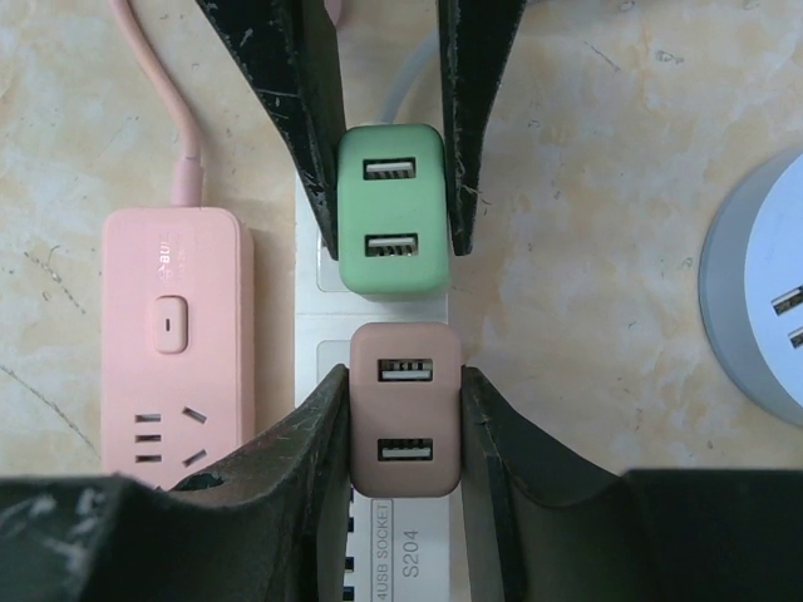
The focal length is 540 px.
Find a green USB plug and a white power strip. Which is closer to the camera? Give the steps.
Green USB plug: at (392, 156), depth ≈ 12.6 cm
White power strip: at (398, 527), depth ≈ 17.0 cm
Depths: 12.6 < 17.0
Closer to the camera: green USB plug
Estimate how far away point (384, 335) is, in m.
0.12
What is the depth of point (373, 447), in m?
0.12
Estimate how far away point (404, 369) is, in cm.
12.4
